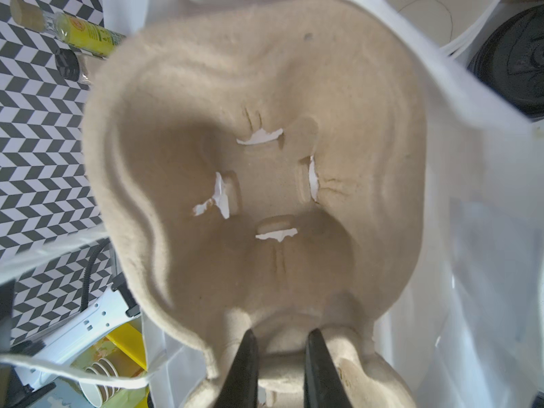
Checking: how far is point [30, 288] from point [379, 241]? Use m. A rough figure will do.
0.80 m

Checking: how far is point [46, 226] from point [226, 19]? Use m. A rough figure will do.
0.70 m

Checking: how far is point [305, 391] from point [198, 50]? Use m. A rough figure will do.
0.10 m

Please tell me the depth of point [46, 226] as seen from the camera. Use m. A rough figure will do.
0.52 m

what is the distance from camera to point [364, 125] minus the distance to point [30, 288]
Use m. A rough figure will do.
-0.45 m

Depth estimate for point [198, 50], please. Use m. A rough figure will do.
0.06 m

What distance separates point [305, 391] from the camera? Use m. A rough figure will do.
0.07 m

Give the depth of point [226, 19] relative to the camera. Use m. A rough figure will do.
0.06 m

